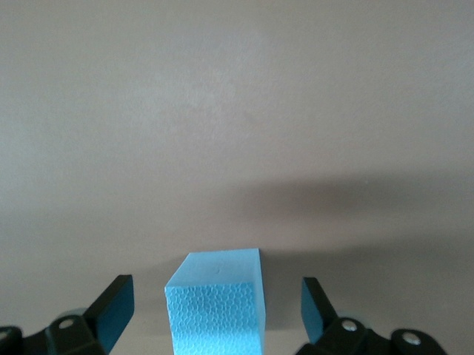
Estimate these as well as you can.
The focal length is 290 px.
Move the jaws to point at the blue block: how far each way (millimeters)? Answer in JSON. Positive means right and up.
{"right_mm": -4, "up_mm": -12}
what is distance of the blue block to the camera
Use millimeters. Answer in JSON.
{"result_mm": 178}
